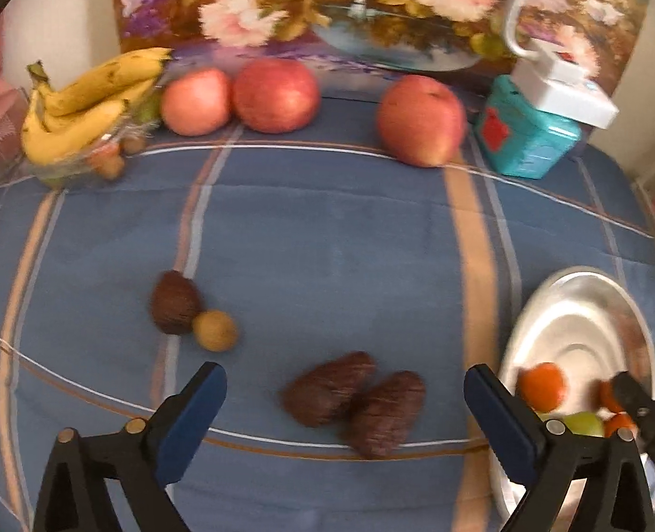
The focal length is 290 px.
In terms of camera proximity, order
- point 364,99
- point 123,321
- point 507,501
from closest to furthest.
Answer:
point 507,501, point 123,321, point 364,99

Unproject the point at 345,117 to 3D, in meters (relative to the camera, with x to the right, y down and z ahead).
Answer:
(0.017, -0.147, 0.259)

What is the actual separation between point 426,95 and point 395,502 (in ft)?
0.933

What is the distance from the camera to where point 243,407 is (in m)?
0.153

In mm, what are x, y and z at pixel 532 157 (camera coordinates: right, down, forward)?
(194, -107, 212)

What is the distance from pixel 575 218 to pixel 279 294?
0.315 meters

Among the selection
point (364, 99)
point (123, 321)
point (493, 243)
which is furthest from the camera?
point (364, 99)

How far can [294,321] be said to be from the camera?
17.5cm

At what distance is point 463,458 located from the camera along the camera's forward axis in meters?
0.141

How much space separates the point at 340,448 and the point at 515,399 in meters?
0.112

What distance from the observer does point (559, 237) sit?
0.213 metres

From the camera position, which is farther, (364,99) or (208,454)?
(364,99)

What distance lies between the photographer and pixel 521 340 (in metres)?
0.144

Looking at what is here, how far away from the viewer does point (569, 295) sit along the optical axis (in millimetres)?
175

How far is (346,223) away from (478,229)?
10.5cm

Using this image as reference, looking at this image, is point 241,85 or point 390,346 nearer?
point 390,346

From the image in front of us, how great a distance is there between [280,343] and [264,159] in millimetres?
149

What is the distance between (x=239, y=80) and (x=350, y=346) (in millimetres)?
233

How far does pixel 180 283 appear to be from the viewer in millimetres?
161

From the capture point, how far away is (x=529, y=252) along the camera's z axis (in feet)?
0.655

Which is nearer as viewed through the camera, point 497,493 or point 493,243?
point 497,493

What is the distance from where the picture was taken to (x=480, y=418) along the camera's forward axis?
0.081 m

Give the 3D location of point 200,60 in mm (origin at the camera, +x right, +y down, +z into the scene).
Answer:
(-139, -221, 231)
